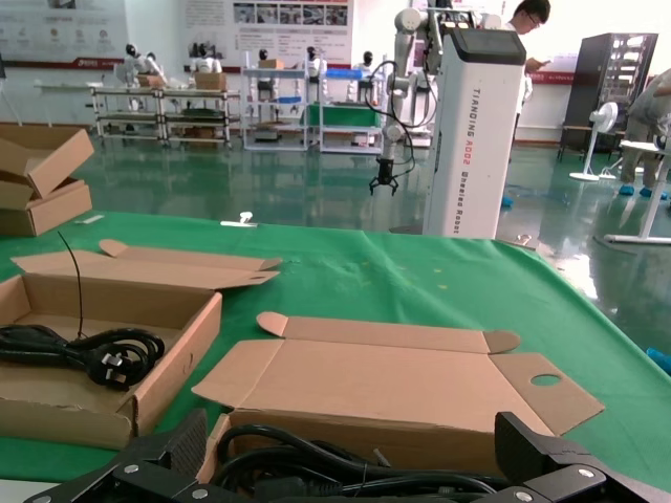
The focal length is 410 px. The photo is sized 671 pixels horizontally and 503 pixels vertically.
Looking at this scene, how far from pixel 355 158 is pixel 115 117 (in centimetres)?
326.9

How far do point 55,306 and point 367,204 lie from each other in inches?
115.18

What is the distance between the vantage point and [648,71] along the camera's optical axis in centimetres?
443.3

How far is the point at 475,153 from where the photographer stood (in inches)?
56.01

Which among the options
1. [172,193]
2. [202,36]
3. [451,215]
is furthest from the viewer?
[202,36]

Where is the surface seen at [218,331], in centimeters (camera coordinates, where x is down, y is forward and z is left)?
(9.1, 47.6, 13.8)

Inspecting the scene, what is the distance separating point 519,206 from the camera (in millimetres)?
3480

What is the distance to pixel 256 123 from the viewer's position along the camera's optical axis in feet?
17.094

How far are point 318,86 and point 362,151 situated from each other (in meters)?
0.881

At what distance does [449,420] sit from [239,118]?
544.6 cm

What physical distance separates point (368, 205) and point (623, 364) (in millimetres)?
2898

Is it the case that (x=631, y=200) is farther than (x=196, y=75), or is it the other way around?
(x=196, y=75)

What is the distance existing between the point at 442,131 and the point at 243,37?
193.42 inches

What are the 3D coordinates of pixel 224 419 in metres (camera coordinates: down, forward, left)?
(0.117, 0.288, 0.079)

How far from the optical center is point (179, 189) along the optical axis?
3548 millimetres

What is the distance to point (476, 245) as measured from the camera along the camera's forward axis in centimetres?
73.5

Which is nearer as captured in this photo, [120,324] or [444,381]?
[444,381]

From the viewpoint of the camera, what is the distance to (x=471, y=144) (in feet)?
4.637

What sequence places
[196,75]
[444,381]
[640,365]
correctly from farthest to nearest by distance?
1. [196,75]
2. [640,365]
3. [444,381]

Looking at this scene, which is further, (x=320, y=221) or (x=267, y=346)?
(x=320, y=221)

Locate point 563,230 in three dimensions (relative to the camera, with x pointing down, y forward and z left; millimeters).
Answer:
(-169, 2973, -1647)

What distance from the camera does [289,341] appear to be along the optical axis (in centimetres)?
46.1

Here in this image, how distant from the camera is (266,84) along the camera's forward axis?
16.612 feet
